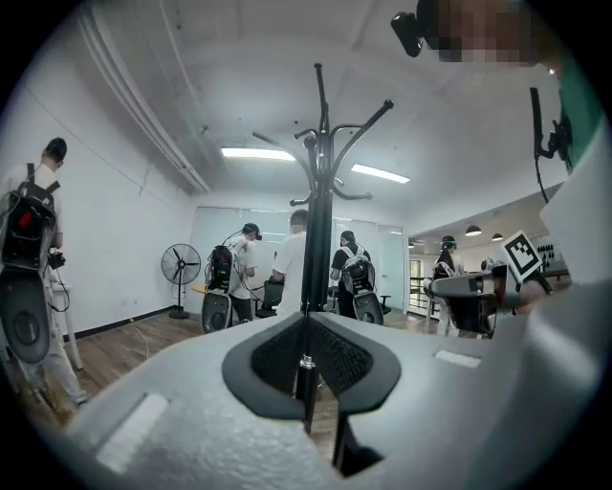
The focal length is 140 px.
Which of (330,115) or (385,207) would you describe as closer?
(330,115)

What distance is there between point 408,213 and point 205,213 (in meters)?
5.61

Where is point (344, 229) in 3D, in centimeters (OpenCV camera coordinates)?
(95.7, -29.5, 349.3)

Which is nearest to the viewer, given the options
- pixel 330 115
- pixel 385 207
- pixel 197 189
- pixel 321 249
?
pixel 321 249

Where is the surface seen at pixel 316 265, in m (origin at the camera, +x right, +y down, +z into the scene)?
(0.020, 0.049, 0.286)

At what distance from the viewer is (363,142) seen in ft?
8.49

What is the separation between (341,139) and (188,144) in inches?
123.98

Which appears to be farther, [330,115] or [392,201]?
[392,201]

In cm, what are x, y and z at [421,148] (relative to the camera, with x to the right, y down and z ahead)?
(262.3, -210.8, 242.3)

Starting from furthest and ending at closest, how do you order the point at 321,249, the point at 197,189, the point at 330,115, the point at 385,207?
the point at 385,207 → the point at 197,189 → the point at 330,115 → the point at 321,249

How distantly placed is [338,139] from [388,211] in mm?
2509

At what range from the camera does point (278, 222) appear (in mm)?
3206

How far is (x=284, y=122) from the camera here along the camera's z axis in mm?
2306

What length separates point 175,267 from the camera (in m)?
2.21

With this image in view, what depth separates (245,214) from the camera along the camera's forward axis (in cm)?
309.7

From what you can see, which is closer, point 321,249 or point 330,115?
point 321,249

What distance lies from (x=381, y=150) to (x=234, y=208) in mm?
3600

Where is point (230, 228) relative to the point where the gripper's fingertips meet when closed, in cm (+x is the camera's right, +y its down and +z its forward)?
(-167.4, -33.8, 286.4)

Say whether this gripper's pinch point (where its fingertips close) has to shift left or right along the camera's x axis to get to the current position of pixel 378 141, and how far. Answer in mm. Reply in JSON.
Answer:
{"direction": "right", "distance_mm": 1525}

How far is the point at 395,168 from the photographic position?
3.12 m

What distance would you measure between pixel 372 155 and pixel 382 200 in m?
1.44

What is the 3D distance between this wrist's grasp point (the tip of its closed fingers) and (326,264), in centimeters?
17.8

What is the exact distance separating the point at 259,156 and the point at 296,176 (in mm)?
1425

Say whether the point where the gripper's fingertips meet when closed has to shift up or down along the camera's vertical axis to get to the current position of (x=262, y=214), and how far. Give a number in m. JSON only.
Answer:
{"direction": "up", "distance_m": 0.652}

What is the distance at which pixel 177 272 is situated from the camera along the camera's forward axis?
2226 mm

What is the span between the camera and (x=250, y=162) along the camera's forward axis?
9.684ft

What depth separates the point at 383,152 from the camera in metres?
2.79
